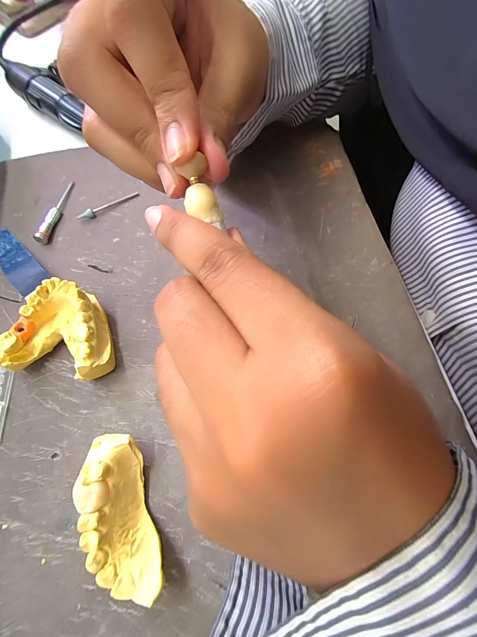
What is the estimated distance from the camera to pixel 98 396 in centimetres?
17.8

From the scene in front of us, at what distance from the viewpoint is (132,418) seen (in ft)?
0.568

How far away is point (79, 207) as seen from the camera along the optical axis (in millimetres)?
231

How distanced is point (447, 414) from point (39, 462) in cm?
22.7

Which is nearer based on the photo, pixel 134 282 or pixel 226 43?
pixel 226 43

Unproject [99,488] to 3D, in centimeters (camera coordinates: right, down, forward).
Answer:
(-6.3, 7.8, 13.7)

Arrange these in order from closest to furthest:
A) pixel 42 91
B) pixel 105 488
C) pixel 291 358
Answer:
pixel 291 358 < pixel 105 488 < pixel 42 91

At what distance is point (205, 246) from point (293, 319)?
3.8 centimetres

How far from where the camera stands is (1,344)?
166mm

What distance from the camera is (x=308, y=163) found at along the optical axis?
9.58 inches

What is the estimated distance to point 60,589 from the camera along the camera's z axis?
0.143 m

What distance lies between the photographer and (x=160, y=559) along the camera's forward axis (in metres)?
0.134

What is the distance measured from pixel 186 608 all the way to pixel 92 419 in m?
0.103

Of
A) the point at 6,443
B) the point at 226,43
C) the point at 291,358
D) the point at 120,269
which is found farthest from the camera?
the point at 120,269

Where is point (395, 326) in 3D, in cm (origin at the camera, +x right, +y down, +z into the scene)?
(9.9, 0.5, 18.9)

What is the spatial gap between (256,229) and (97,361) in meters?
0.138

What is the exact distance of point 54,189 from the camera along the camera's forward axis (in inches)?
9.53

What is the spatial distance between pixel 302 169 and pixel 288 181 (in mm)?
17

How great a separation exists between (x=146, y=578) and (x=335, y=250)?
21.0 cm

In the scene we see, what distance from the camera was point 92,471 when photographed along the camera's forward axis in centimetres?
14.0

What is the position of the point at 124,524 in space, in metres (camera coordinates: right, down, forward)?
(-0.054, 0.097, 0.142)

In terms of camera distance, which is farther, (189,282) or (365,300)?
(365,300)
